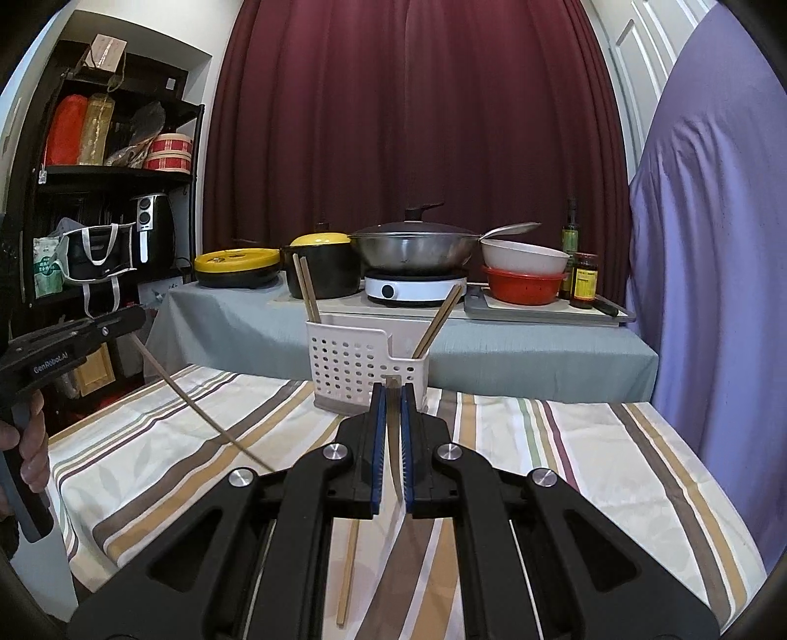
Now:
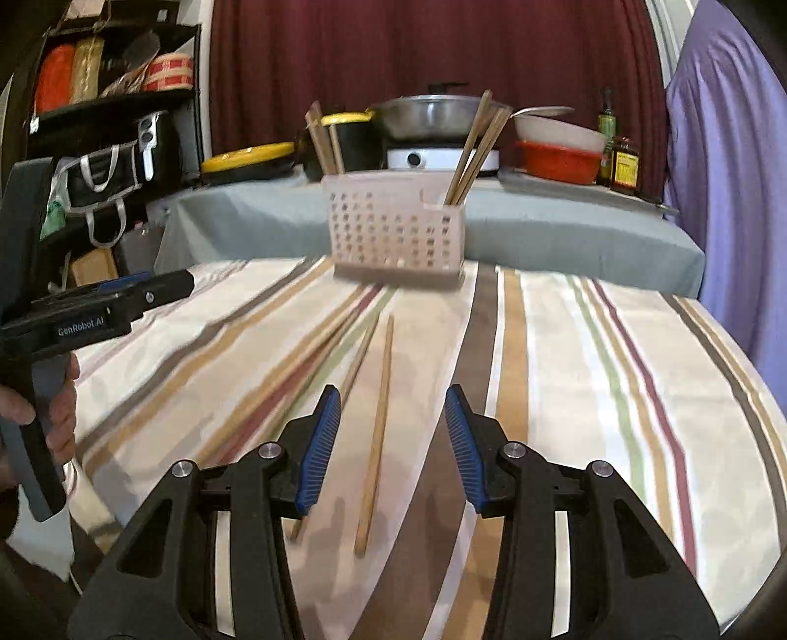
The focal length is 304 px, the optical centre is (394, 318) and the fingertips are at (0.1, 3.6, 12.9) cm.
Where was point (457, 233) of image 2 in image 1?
[420, 379]
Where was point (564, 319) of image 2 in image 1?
[510, 447]
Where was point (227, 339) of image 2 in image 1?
[225, 458]
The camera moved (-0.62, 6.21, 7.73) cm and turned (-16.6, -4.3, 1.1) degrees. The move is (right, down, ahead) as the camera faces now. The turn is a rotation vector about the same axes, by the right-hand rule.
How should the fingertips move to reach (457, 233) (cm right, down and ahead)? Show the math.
Same point in image 1: (420, 379)
Lens distortion: too large to triangulate
Depth by eye ≈ 34.7 cm
Right of the camera ≈ 7.5 cm
Down from the camera ≈ -10.1 cm
From the fingertips = (right, down, depth) − fingertips = (7.5, -10.1, 34.7) − (0.1, 3.6, 12.9) = (7.4, -13.7, 21.8) cm
Would the fingertips close on that exact spot? no
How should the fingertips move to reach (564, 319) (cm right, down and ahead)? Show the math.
Same point in image 1: (510, 447)
Lens distortion: too large to triangulate
Depth by eye ≈ 30.4 cm
Right of the camera ≈ 19.2 cm
Down from the camera ≈ 0.1 cm
From the fingertips = (right, down, depth) − fingertips = (19.2, 0.1, 30.4) − (0.1, 3.6, 12.9) = (19.1, -3.5, 17.5) cm
Would the fingertips close on that exact spot? no
